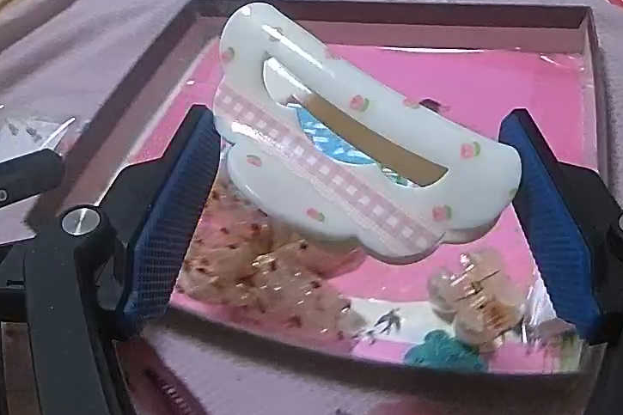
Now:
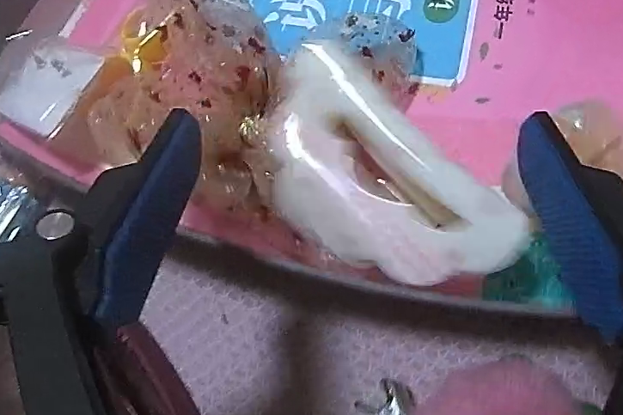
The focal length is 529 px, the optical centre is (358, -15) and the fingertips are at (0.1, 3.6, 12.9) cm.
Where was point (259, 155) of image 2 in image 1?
[265, 278]
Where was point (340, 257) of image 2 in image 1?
[314, 336]
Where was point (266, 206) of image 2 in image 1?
[266, 306]
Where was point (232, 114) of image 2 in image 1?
[249, 253]
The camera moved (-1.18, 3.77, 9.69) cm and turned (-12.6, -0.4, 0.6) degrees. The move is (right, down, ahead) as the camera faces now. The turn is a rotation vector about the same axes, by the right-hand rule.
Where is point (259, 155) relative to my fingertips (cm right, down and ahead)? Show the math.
Match in image 1: (265, 278)
Lens distortion: too large to triangulate
Estimated depth ≈ 14.1 cm
Right of the camera ≈ -2.8 cm
Down from the camera ≈ 4.8 cm
From the fingertips = (right, down, depth) − fingertips = (-2.8, 4.8, 14.1) − (0.1, 3.6, 12.9) = (-2.9, 1.2, 1.2) cm
Between the fingers? maybe
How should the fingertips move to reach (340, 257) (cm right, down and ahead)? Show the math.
Match in image 1: (314, 336)
Lens distortion: too large to triangulate
Estimated depth ≈ 11.2 cm
Right of the camera ≈ -0.4 cm
Down from the camera ≈ 6.4 cm
From the fingertips = (right, down, depth) − fingertips = (-0.4, 6.4, 11.2) − (0.1, 3.6, 12.9) = (-0.5, 2.8, -1.7) cm
Between the fingers? no
